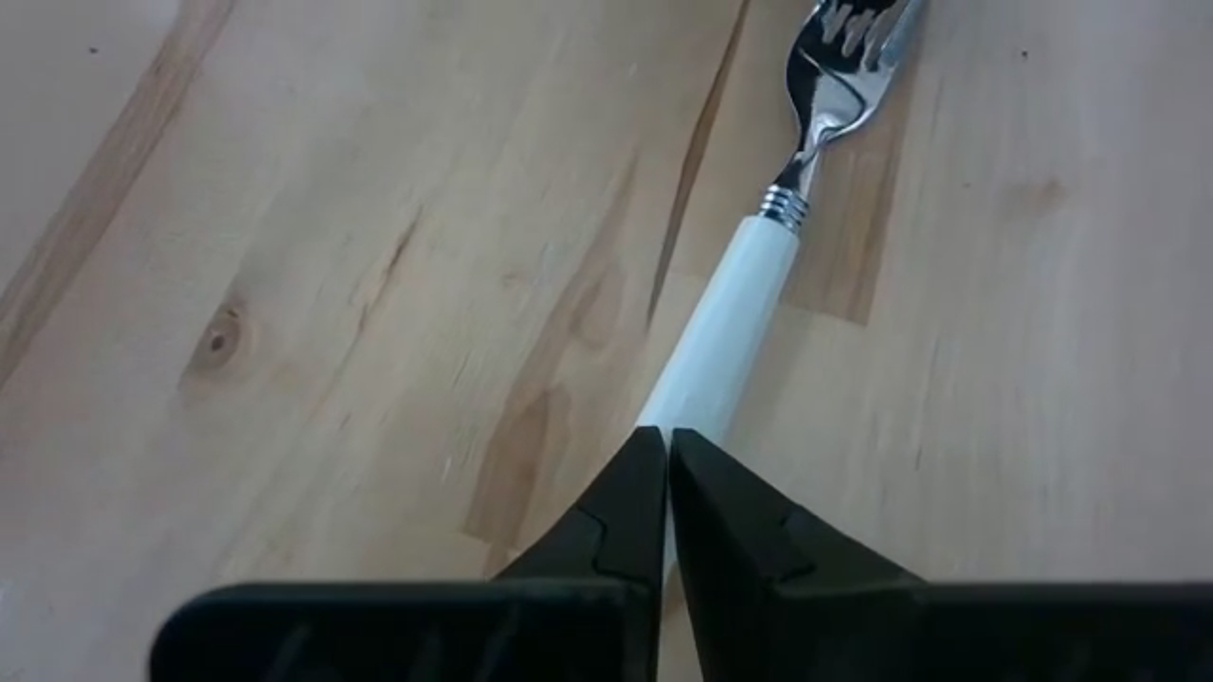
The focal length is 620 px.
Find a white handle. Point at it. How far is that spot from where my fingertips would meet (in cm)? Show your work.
Where the fingertips would meet: at (668, 453), depth ≈ 11.0 cm
White handle: at (702, 385), depth ≈ 11.7 cm
Ahead = object depth − fingertip depth = 11.7 − 11.0 = 0.7 cm
Right of the fingertips ≈ 0.7 cm
Down from the fingertips ≈ -1.2 cm
Total distance = √(ahead² + right² + down²) = √(0.7² + 0.7² + (-1.2)²) = 1.6 cm
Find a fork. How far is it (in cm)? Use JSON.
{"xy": [853, 40], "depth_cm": 14.2}
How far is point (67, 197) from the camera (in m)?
0.133
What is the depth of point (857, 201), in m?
0.136
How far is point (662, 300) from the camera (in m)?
0.129
